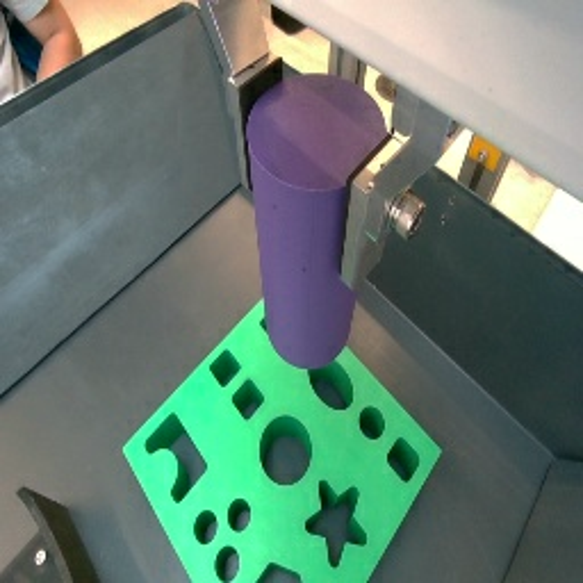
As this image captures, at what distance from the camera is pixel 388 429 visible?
360 mm

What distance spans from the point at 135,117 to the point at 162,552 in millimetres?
423

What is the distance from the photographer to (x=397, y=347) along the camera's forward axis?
45.4cm

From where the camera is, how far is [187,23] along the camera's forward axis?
0.54m

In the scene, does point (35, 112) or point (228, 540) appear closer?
point (228, 540)

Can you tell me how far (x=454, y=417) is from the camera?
414mm

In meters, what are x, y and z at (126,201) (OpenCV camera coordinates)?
(-0.223, -0.095, 0.498)

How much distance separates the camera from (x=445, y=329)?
436 millimetres

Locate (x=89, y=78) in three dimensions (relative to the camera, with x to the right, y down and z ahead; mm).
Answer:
(-266, -218, 480)

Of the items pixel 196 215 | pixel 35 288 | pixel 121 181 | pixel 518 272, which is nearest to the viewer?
pixel 518 272

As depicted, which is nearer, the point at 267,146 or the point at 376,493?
the point at 267,146

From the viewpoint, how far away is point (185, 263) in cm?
51.6

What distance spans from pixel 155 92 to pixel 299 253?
0.48 metres

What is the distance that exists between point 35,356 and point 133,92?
0.30m

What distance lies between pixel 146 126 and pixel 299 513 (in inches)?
17.23

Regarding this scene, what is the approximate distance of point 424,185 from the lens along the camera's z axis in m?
0.39

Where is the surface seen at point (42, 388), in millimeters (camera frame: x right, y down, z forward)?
(-301, 90, 436)

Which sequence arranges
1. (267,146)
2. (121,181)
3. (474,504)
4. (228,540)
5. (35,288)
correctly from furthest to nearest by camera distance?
(121,181) → (35,288) → (474,504) → (228,540) → (267,146)

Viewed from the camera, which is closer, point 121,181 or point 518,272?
point 518,272

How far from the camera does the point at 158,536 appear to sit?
0.36m

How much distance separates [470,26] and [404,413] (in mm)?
341

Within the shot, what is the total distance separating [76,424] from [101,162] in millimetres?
260

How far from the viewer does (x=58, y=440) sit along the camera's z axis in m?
0.41
